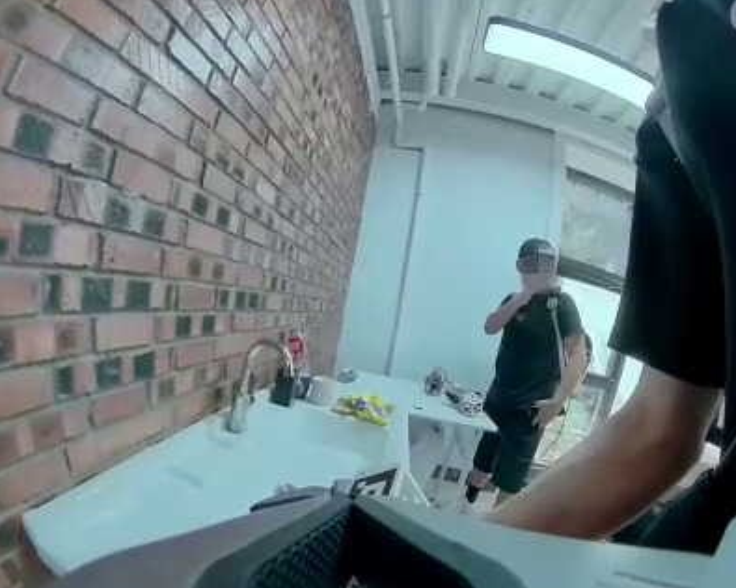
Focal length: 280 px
the spot at (x=608, y=268) camera range: 2.07 m.
measured depth of the spot at (x=563, y=166): 1.90 m.
camera proximity the spot at (x=373, y=302) vs the person located at (x=530, y=380): The person located at (x=530, y=380).
farthest of the spot at (x=254, y=259) and the spot at (x=533, y=196): The spot at (x=533, y=196).
the spot at (x=474, y=307) range from camera: 1.92 m.
